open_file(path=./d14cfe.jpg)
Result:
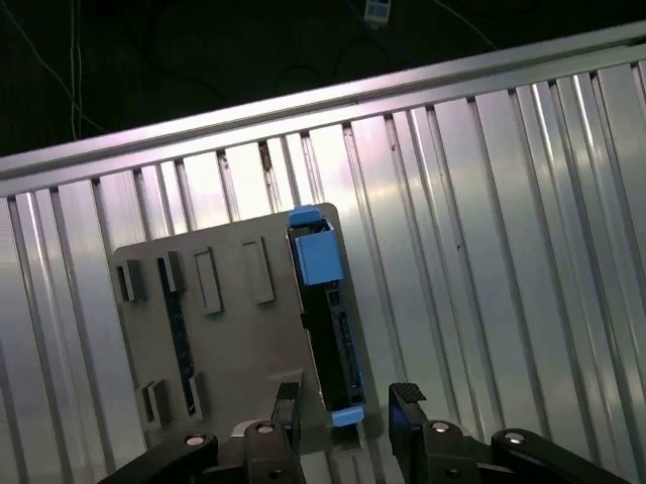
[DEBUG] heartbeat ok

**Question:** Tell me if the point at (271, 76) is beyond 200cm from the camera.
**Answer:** no

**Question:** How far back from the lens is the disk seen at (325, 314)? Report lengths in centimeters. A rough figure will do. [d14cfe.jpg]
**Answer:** 21cm

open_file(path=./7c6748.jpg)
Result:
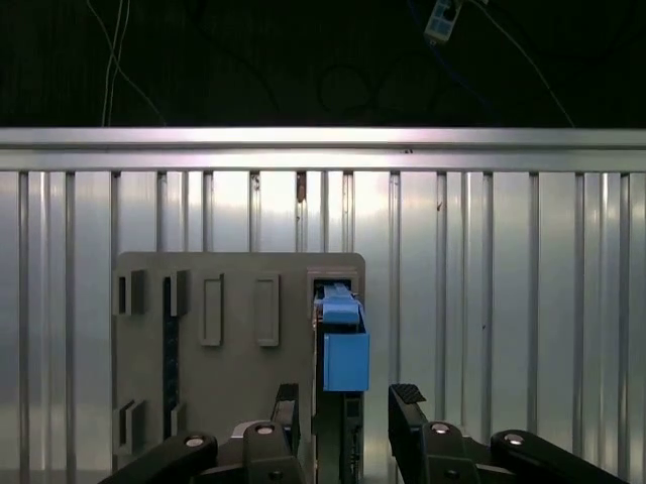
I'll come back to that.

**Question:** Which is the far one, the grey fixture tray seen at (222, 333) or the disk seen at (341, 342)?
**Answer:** the grey fixture tray

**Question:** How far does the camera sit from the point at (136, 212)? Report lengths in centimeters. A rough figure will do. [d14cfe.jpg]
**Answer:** 37cm

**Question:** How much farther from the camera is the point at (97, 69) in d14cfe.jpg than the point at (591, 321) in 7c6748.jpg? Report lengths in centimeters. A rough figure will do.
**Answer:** 88cm

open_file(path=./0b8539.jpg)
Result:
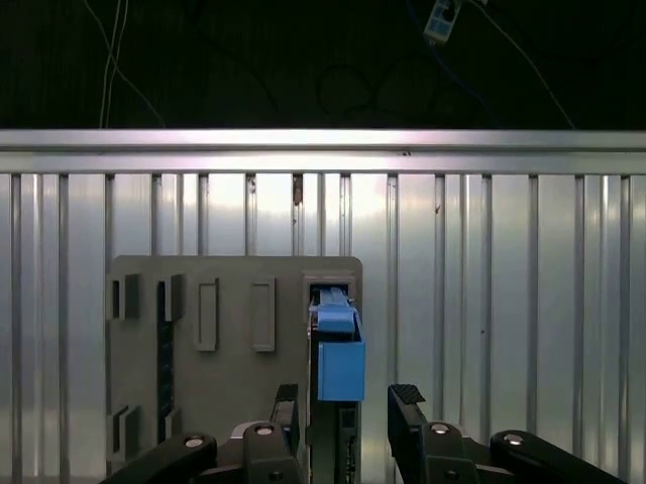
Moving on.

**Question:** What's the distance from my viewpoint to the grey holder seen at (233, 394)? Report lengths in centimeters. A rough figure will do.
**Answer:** 33cm

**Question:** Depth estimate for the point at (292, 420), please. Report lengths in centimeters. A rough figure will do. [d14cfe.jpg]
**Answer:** 12cm

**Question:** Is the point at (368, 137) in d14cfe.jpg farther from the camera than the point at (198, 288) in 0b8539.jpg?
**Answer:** yes

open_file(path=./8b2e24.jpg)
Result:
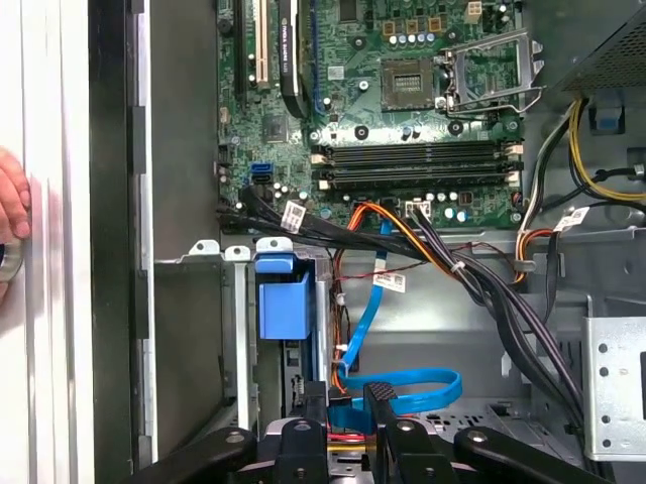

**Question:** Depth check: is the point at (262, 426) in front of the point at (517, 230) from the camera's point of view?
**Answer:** yes

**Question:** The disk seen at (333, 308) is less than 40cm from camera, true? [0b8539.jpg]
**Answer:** yes

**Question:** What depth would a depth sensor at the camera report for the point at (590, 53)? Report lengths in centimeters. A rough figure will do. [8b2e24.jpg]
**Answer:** 23cm

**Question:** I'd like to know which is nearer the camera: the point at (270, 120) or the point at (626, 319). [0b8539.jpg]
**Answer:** the point at (626, 319)

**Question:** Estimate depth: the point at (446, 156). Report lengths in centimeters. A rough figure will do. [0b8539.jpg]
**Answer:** 34cm

